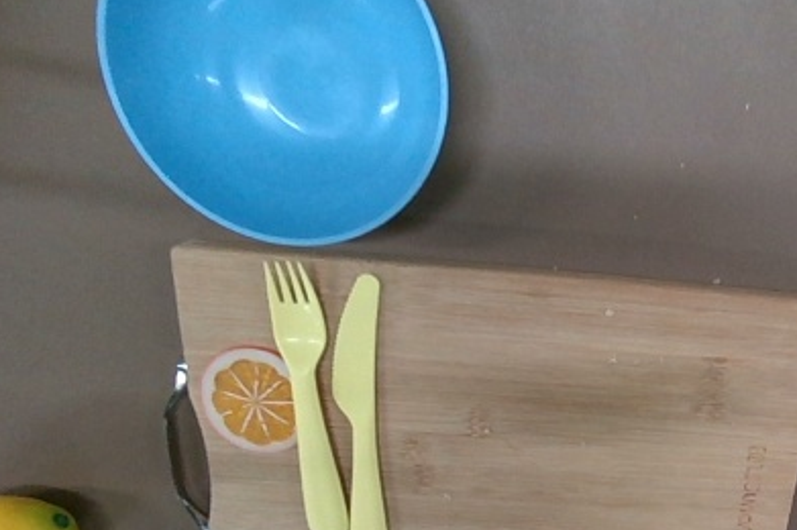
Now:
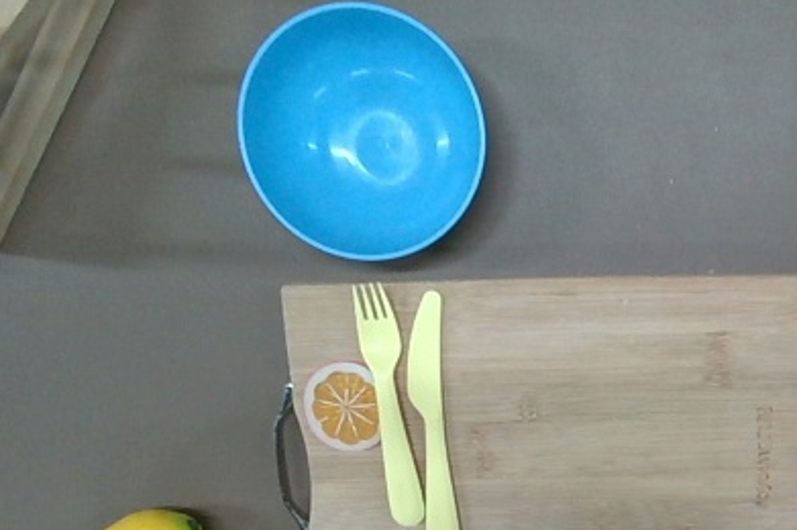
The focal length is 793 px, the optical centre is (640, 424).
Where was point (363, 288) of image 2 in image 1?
[278, 263]
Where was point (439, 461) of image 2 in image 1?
[368, 472]
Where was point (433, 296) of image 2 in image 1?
[369, 281]
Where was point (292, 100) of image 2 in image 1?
[181, 6]
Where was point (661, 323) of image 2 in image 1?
[650, 340]
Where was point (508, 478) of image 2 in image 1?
[450, 495]
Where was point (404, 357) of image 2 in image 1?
[330, 351]
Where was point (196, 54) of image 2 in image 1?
out of view
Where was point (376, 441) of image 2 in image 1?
[291, 443]
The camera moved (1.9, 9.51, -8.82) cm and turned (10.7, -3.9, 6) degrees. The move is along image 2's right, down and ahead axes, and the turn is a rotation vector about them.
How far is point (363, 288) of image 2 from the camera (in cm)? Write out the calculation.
Match in image 1: (278, 263)
Lens distortion: small
Without the rotation = (278, 263) rotated by (-10.7, 3.9, -6) degrees = (340, 449)
Disparity in y = 449 - 288 = 161 px
Pixels from centre = 449 - 424 = 25 px
Depth = (focal length * move down - pixels from centre * move ahead) / disparity = (793 * 9.51 - 25 * (-8.82)) / 161 = (7541.43 - (-220.5)) / 161 = 7761.93 / 161 = 48.2 cm
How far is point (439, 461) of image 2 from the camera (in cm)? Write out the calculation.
Match in image 1: (368, 472)
Lens distortion: small
Without the rotation = (368, 472) rotated by (-10.7, 3.9, -6) degrees = (434, 647)
Disparity in y = 647 - 461 = 186 px
Pixels from centre = 647 - 424 = 223 px
Depth = (focal length * move down - pixels from centre * move ahead) / disparity = (793 * 9.51 - 223 * (-8.82)) / 186 = (7541.43 - (-1966.86)) / 186 = 9508.29 / 186 = 51.1 cm
